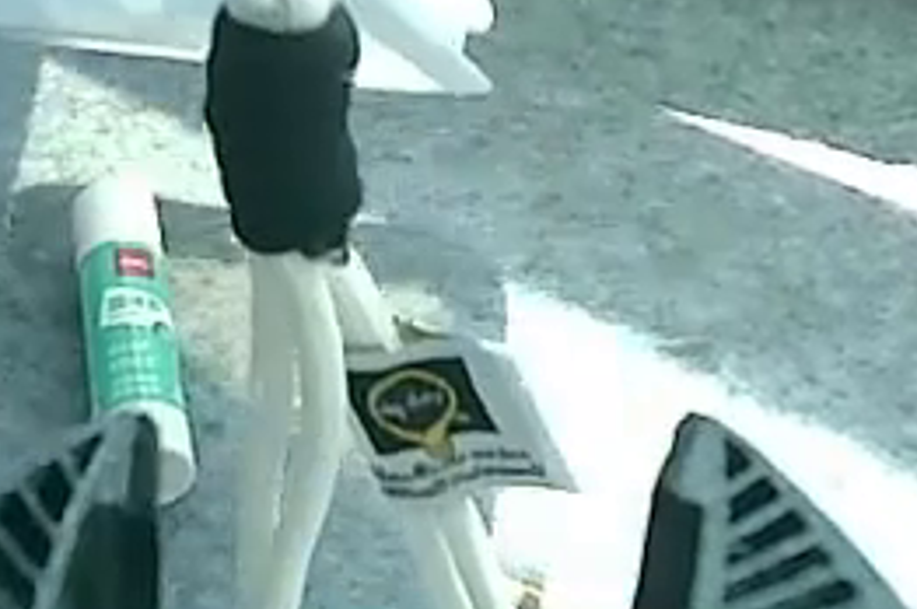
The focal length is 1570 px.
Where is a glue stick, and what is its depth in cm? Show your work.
Pixel: (134, 365)
Edge pixels: (85, 347), (172, 334)
Size in the image = √((172 - 85)² + (347 - 334)²) = 88 px
Actual size ≈ 1.8 cm
Depth = focal length · actual size / size in the image = 1570 · 1.8 / 88 = 32.1 cm
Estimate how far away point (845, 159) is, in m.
0.365
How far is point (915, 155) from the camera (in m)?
0.363
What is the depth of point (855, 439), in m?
0.309
